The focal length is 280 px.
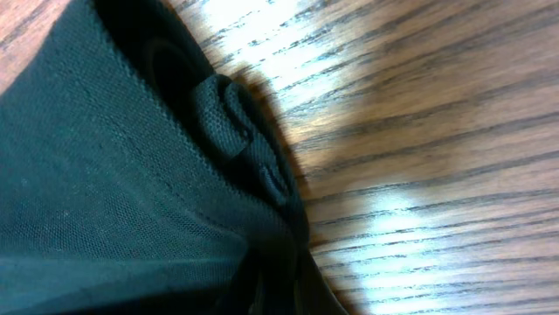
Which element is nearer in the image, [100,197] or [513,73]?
[513,73]

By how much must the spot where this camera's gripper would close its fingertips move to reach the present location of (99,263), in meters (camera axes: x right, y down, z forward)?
(-0.068, 0.006, 0.013)

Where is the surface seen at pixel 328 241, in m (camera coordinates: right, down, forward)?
(0.017, 0.028, 0.093)

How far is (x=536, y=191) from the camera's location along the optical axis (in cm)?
7.2

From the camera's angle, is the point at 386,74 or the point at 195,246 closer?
the point at 386,74

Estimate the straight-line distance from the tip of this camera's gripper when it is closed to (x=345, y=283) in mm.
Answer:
27

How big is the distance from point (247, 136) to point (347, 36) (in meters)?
0.034

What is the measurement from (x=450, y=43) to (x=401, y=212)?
46 mm

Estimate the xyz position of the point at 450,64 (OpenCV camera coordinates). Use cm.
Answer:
(4.0, -2.1, 6.4)

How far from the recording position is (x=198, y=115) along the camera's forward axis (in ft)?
0.230

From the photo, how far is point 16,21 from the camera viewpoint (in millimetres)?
83

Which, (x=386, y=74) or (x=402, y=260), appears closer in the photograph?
(x=386, y=74)

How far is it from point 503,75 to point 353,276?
0.241 feet

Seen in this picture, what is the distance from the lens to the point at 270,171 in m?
0.078

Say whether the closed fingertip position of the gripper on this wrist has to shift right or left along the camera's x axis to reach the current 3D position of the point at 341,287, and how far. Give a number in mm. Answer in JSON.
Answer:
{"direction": "right", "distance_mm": 23}

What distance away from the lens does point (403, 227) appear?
0.279 feet

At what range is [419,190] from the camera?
0.079 meters

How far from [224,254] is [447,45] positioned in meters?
0.082

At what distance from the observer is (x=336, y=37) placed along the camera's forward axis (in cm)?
6.7

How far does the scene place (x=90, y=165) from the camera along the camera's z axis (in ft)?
0.271

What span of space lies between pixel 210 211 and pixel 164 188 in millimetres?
14

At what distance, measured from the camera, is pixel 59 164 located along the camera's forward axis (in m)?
0.087

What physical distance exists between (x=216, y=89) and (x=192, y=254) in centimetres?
5.5

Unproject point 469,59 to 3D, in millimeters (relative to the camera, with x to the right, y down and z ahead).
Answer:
(43, -22, 63)
